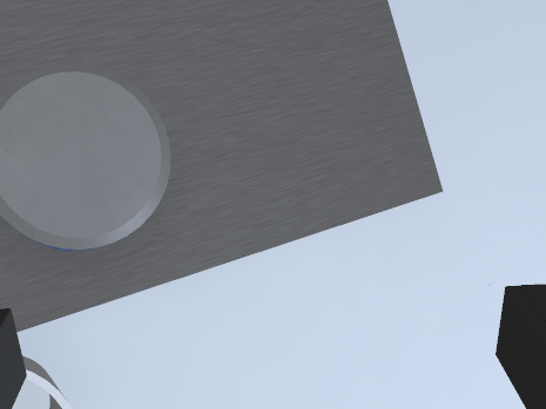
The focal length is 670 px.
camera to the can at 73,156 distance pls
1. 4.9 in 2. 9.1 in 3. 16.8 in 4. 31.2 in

2. 9.1 in

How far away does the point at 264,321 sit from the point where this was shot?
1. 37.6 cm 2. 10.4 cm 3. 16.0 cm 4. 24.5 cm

1. 37.6 cm

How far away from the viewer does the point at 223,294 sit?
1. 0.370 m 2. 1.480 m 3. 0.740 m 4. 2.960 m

1. 0.370 m

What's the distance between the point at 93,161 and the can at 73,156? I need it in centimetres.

0.7 cm.

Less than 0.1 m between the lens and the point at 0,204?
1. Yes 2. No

2. No

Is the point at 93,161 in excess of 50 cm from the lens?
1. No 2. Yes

1. No

